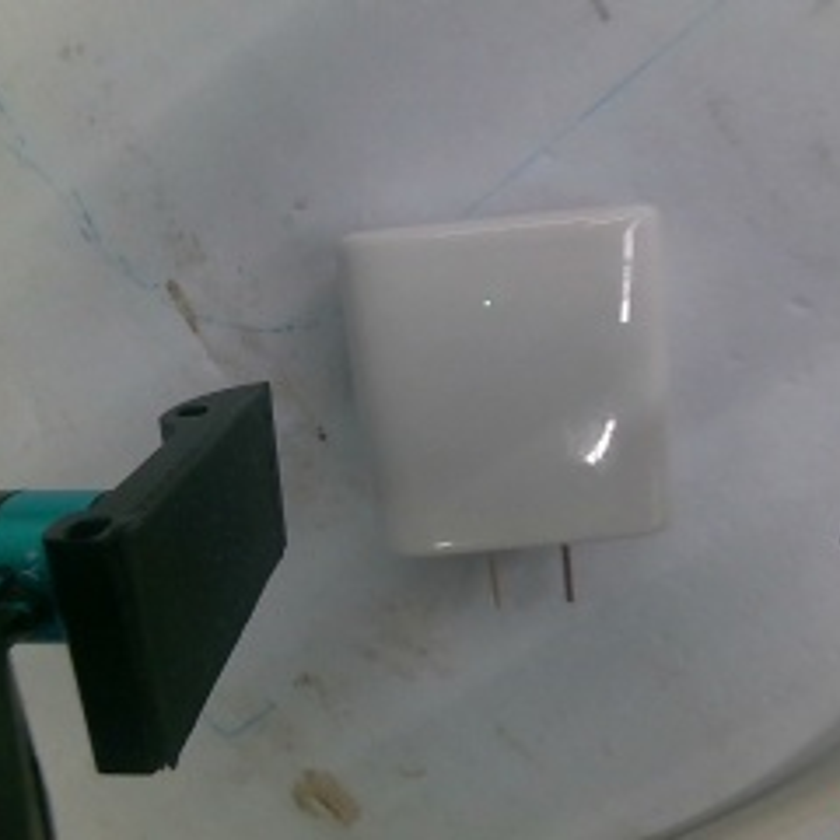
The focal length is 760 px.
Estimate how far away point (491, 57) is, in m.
0.123
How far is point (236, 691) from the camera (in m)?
0.152
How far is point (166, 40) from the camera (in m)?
0.123
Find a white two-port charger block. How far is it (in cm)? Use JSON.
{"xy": [505, 306], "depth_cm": 10.5}
